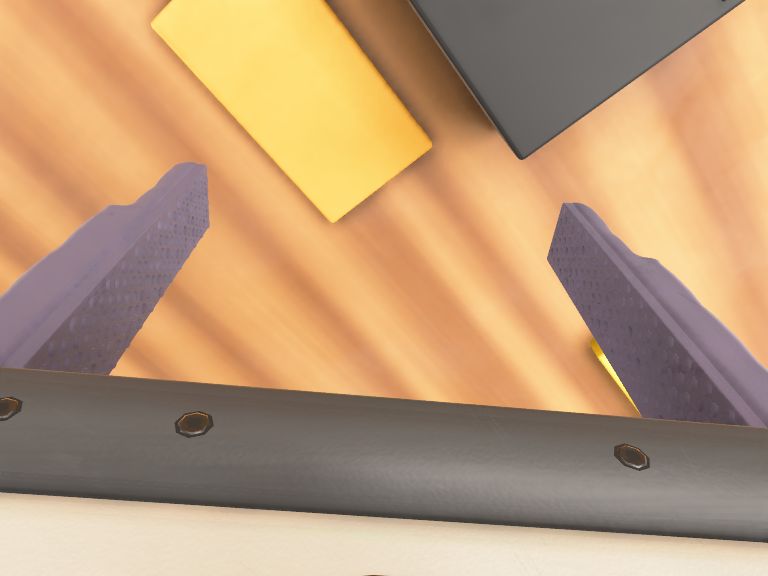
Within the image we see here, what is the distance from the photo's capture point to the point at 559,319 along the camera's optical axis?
0.296 metres

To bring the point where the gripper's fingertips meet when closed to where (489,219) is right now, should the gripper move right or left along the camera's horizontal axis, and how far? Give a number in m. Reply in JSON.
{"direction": "right", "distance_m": 0.050}

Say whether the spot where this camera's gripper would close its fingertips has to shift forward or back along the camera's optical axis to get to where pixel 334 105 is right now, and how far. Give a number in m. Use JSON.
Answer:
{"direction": "forward", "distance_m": 0.028}

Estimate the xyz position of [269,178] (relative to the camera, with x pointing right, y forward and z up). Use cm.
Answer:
(-5.3, 25.6, 5.0)

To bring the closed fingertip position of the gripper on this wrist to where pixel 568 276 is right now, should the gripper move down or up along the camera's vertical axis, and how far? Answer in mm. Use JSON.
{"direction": "down", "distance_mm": 24}

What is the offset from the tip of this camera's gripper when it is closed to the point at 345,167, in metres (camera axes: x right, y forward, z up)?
(-0.017, 0.041, 0.026)

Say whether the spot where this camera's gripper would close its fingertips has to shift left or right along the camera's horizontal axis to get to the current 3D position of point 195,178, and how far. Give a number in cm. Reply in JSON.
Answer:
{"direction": "left", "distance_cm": 6.3}

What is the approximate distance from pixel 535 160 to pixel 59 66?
8.20 inches

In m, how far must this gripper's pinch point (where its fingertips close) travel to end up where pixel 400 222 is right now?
0.061

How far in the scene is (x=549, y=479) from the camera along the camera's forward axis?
7.0 centimetres

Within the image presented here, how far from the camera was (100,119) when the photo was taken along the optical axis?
24.2 centimetres

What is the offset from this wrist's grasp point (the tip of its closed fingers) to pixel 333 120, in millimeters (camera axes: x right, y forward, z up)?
(-22, 31, 44)

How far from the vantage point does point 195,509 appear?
0.061 meters

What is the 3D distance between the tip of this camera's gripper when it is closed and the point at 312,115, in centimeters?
6.3

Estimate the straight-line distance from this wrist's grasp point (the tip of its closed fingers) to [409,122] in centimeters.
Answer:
5.5

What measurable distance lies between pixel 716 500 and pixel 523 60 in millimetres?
160

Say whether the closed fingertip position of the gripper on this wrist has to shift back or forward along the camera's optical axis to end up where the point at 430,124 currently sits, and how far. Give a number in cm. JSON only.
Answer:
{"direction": "forward", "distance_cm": 3.8}

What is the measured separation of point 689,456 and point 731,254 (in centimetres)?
24.4

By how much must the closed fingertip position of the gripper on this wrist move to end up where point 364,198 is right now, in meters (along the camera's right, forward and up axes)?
(-0.009, 0.049, 0.014)

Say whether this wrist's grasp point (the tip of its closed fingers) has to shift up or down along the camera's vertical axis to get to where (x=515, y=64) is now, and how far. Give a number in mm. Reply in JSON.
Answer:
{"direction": "up", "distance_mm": 50}
